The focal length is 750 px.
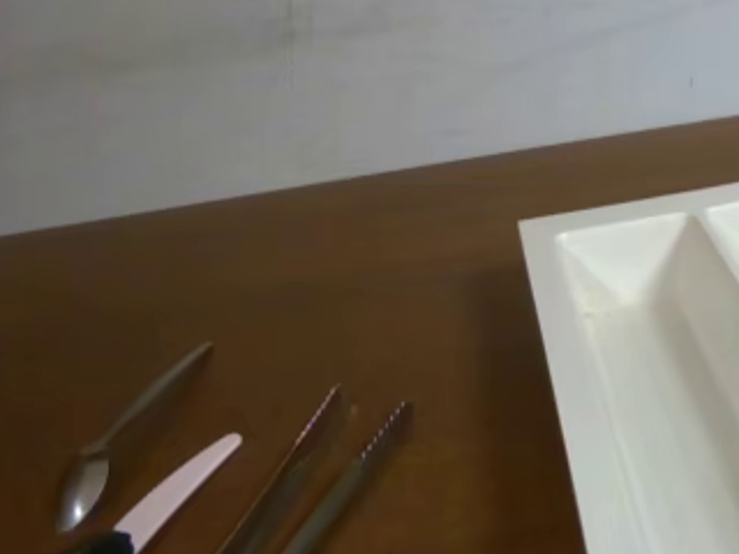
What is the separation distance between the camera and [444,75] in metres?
0.59

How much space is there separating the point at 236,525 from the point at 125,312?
0.24 m

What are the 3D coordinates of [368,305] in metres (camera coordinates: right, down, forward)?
(0.001, 0.018, 0.467)

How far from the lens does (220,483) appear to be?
0.37 meters

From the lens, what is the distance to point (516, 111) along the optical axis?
593 millimetres

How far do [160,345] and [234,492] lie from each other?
0.16 meters

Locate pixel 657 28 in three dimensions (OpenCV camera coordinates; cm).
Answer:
(21.8, -18.9, 54.7)

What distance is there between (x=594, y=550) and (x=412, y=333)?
22.2cm

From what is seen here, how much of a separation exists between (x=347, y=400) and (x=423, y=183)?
253 mm

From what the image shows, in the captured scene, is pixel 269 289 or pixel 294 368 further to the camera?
pixel 269 289

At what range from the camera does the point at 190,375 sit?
0.45m

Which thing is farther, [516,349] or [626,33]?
[626,33]

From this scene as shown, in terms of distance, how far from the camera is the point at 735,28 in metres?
0.54

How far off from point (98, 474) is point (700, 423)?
287 millimetres

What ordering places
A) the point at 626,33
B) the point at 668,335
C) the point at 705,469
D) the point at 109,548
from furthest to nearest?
the point at 626,33 > the point at 668,335 > the point at 705,469 > the point at 109,548

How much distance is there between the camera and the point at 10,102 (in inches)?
25.56

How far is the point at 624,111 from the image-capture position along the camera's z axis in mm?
581

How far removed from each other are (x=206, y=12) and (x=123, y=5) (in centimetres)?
6.1

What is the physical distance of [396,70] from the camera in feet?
1.94

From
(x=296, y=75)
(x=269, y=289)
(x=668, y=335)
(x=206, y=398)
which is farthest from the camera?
(x=296, y=75)

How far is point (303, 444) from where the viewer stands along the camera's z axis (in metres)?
0.37

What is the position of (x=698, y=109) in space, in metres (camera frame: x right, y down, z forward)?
(0.263, -0.135, 0.571)

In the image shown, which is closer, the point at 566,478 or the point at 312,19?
the point at 566,478
